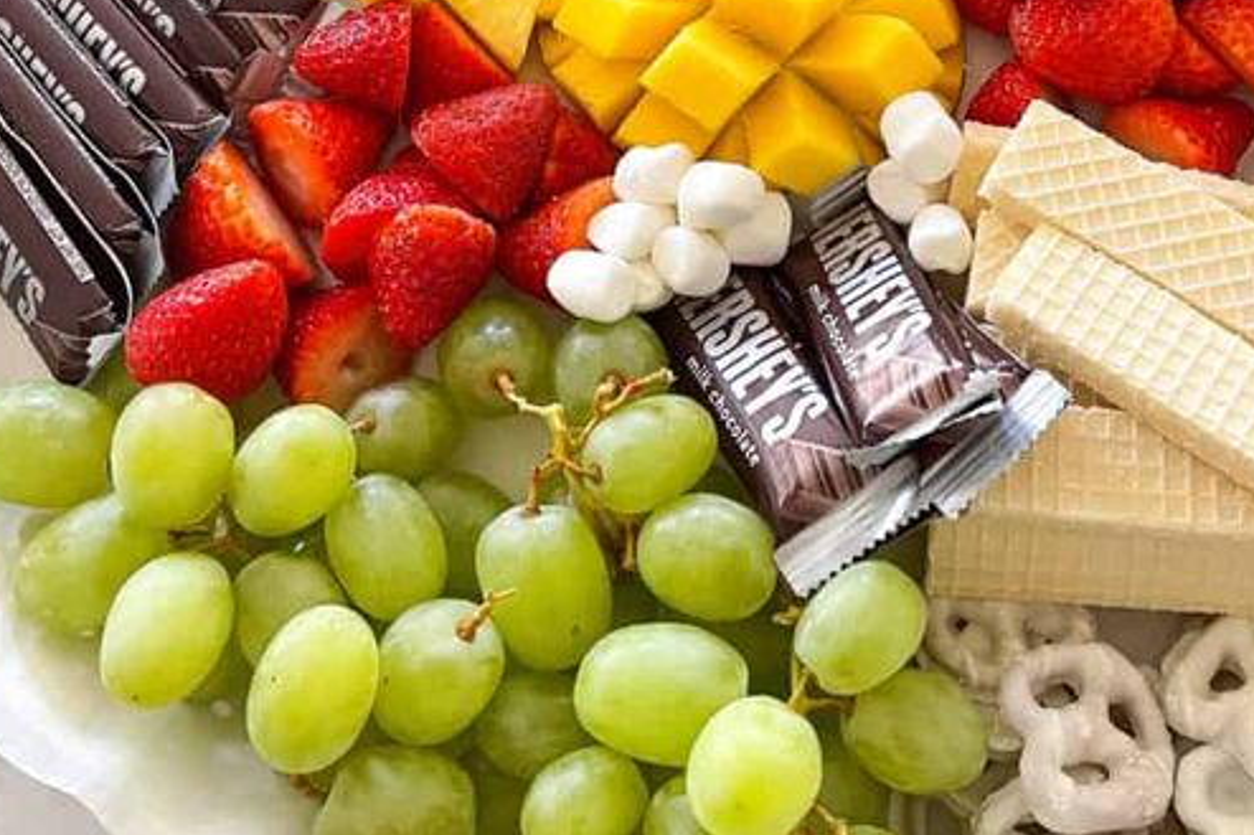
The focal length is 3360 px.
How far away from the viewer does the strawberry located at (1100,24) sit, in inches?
roughly 20.9 inches

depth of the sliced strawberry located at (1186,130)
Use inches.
roughly 21.1 inches

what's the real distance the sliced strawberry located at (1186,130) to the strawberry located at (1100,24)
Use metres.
roughly 0.022 metres

